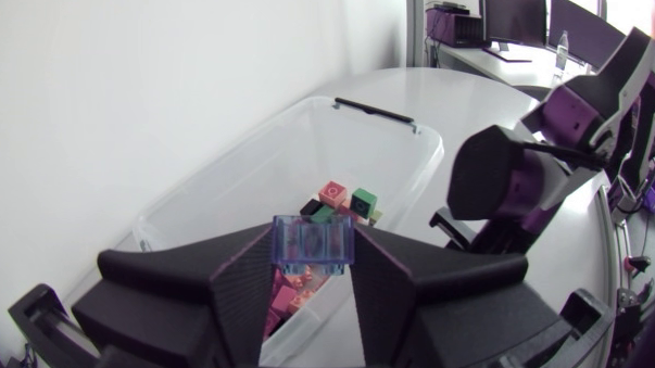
Operator: how far the pale blue brick at pixel (314, 243) from point (167, 58)
Tell me briefly.
Robot: Close to 0.471 m.
Operator: What distance separates the pale blue brick at pixel (314, 243) from the camera? Tell me briefly.
Robot: Looks like 0.094 m.
Operator: Give me the range from the camera to point (339, 162). Tell me briefly.
Robot: Looks like 0.358 m.
Operator: Assess if point (291, 239) is at a larger distance from the camera than point (356, 214). Return a boolean.
Robot: False
Operator: From where this photo was taken, how far away is point (167, 58)? Tell me briefly.
Robot: 0.351 m, roughly.
Operator: Say which is nearer to the lens: point (125, 236) or point (322, 88). Answer in a sentence.
Robot: Point (125, 236) is closest.
Operator: What depth does the camera see point (340, 122) at? Tell me briefly.
Robot: 0.313 m.
